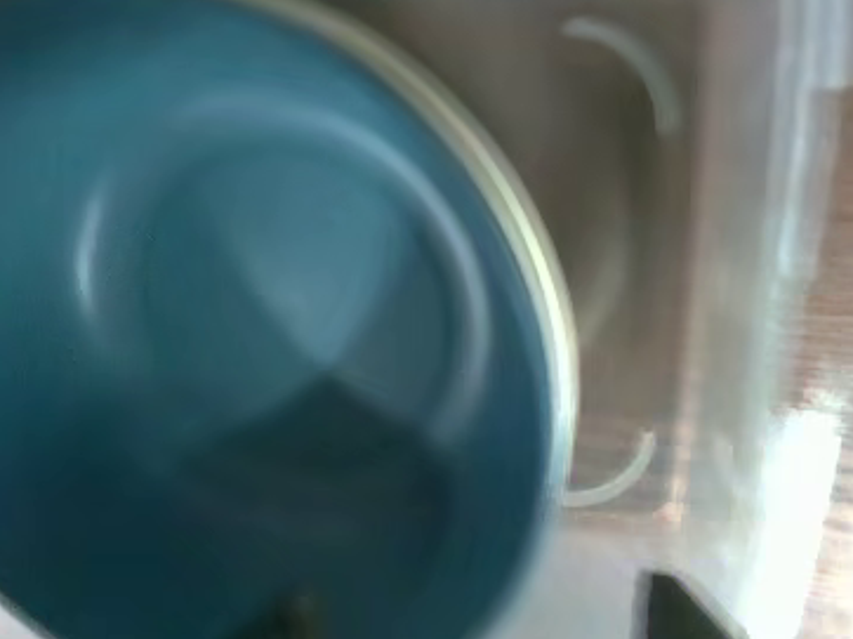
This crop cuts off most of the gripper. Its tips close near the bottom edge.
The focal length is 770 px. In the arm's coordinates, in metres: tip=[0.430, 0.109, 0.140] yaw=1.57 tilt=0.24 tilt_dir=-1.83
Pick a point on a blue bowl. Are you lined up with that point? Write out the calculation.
Blue bowl: pixel (194, 302)
Spot straight below the gripper: (530, 406)
Gap right in the picture ~ -0.106 m
Gap up in the picture ~ -0.004 m
Picture right, in the arm's axes = (cos(yaw), sin(yaw)) = (cos(1.57), sin(1.57)) = (0.001, 1.000)
Picture up, in the arm's axes = (-sin(yaw), cos(yaw)) = (-1.000, 0.001)
Move = gap right * picture right + gap up * picture up = -0.106 * (0.001, 1.000) + (-0.004) * (-1.000, 0.001) = (0.004, -0.106) m
Target = tip + move = (0.430, 0.109) + (0.004, -0.106) = (0.434, 0.003) m
Length of the move = sqrt(0.004**2 + (-0.106)**2) = 0.106 m
Lined up (within 0.02 m)? 0.106 >= 0.02, so no
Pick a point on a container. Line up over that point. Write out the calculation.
Container: pixel (649, 45)
Spot straight below the gripper: (530, 406)
Gap right in the picture ~ 0.016 m
Gap up in the picture ~ 0.067 m
Picture right, in the arm's axes = (cos(yaw), sin(yaw)) = (cos(1.57), sin(1.57)) = (0.001, 1.000)
Picture up, in the arm's axes = (-sin(yaw), cos(yaw)) = (-1.000, 0.001)
Move = gap right * picture right + gap up * picture up = 0.016 * (0.001, 1.000) + 0.067 * (-1.000, 0.001) = (-0.067, 0.016) m
Target = tip + move = (0.430, 0.109) + (-0.067, 0.016) = (0.363, 0.125) m
Length of the move = sqrt((-0.067)**2 + 0.016**2) = 0.069 m
Lined up already (within 0.02 m)? 0.069 >= 0.02, so no
